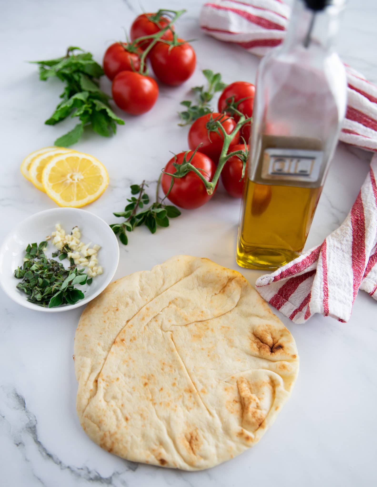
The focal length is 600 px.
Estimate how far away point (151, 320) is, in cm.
51.2
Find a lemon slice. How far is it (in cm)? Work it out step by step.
Location: (74, 179)
Endpoints: (42, 179), (108, 179)
Apparent size = 108 − 42 = 66 px
Physical size ≈ 6.5 cm
Distance = focal length × physical size ÷ apparent size = 600 × 6.5 ÷ 66 = 59.1 cm
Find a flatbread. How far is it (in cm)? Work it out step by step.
Location: (181, 364)
Endpoints: (80, 386), (294, 343)
Apparent size = √((294 − 80)² + (386 − 343)²) = 218 px
Physical size ≈ 17.9 cm
Distance = focal length × physical size ÷ apparent size = 600 × 17.9 ÷ 218 = 49.3 cm
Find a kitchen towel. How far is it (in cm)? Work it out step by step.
Location: (330, 266)
Endpoints: (288, 315), (375, 156)
Apparent size = √((375 − 288)² + (315 − 156)²) = 181 px
Physical size ≈ 16.1 cm
Distance = focal length × physical size ÷ apparent size = 600 × 16.1 ÷ 181 = 53.4 cm
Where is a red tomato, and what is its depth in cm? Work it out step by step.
Location: (189, 182)
Endpoints: (178, 206), (200, 152)
Apparent size = √((200 − 178)² + (206 − 152)²) = 58 px
Physical size ≈ 5.4 cm
Distance = focal length × physical size ÷ apparent size = 600 × 5.4 ÷ 58 = 55.9 cm
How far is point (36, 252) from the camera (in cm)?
55.0
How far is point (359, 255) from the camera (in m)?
0.530
